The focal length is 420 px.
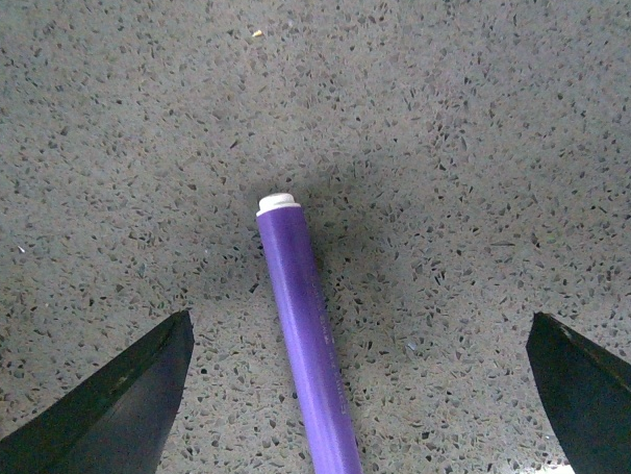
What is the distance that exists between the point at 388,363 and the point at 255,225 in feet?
0.22

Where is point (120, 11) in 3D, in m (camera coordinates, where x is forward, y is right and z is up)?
(0.157, -0.074, 0.085)

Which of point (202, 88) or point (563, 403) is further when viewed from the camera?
point (202, 88)

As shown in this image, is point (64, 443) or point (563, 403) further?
point (563, 403)

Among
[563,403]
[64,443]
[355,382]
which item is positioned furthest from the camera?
[355,382]

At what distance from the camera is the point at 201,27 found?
0.15 metres

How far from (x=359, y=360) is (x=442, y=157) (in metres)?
0.08

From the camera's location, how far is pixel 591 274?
0.14 metres

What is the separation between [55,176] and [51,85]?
0.04m

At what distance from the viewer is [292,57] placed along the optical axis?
153mm

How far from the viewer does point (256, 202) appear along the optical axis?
0.15 meters

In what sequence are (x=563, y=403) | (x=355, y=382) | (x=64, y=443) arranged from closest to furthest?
(x=64, y=443) < (x=563, y=403) < (x=355, y=382)

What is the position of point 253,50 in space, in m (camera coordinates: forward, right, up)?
(0.154, -0.023, 0.069)

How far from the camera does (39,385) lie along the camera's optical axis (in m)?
0.14

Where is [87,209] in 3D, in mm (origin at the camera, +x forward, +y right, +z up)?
(149, -82, 10)

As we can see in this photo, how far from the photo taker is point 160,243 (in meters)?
0.15

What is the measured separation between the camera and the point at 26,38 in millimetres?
157

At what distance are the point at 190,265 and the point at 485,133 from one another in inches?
4.53

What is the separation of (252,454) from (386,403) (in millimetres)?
48

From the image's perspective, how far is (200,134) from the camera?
150mm

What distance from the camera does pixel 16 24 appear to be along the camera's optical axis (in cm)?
15.8

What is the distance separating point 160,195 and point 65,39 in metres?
0.07

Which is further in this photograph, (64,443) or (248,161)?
(248,161)
